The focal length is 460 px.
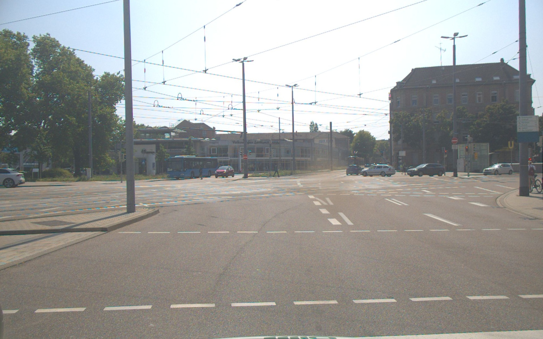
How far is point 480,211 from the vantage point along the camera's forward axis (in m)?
16.0

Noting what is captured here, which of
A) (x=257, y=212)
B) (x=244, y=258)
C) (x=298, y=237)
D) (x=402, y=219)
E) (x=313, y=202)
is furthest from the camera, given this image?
(x=313, y=202)

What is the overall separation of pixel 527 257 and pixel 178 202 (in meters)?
13.9

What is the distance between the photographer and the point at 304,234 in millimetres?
10687

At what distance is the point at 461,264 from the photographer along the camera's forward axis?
7.38 m

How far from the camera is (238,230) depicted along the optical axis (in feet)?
36.9

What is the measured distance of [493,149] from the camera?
78897 mm

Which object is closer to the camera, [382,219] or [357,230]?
[357,230]

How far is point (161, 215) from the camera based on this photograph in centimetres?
1428

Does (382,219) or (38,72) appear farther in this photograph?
(38,72)

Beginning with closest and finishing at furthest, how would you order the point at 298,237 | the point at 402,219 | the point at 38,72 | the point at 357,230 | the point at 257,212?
the point at 298,237 → the point at 357,230 → the point at 402,219 → the point at 257,212 → the point at 38,72

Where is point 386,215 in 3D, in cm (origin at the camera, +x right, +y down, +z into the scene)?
(357, 150, 1481)

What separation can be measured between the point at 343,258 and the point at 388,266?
87cm

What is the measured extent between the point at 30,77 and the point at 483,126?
231 feet

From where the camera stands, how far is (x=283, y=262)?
7.49 metres

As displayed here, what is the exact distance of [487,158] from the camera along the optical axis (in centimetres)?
6942

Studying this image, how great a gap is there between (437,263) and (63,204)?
54.7 feet

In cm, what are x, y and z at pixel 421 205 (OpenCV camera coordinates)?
(576, 147, 1811)

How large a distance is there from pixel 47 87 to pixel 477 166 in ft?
204

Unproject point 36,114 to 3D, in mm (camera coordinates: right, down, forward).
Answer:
(-31645, -6570, 60384)

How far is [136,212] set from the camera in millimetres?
14065

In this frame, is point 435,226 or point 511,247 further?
point 435,226

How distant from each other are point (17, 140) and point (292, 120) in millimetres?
40799
